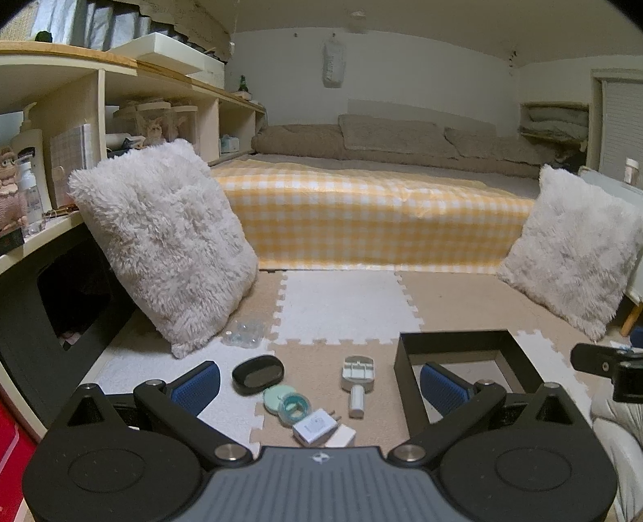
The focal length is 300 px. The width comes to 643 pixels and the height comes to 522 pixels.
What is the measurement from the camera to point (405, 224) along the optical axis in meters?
0.707

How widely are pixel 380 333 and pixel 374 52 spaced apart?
2013 mm

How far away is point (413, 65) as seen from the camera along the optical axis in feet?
5.778

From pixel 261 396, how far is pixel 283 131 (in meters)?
1.659

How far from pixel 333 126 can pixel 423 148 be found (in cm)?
57.8

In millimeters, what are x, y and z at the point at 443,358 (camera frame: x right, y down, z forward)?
(198, 153, 443)

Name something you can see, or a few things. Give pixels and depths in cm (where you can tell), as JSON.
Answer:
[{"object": "clear pack", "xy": [244, 334]}, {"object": "box", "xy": [463, 342], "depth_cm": 43.2}, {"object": "white plug", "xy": [341, 438], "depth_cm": 30.0}]

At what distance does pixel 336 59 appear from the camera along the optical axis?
5.617 ft

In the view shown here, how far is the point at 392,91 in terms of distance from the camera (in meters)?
1.854

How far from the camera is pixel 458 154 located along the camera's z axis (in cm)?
171.6

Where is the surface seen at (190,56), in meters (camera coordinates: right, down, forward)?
(-0.317, -0.519, 0.576)

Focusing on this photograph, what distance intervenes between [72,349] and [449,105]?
240.9cm

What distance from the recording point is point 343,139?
1.694m

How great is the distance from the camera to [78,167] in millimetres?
384

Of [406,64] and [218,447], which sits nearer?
[218,447]

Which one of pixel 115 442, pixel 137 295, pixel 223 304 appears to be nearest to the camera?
pixel 115 442

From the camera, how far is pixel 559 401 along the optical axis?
0.216 ft

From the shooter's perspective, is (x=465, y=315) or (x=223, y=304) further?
(x=465, y=315)
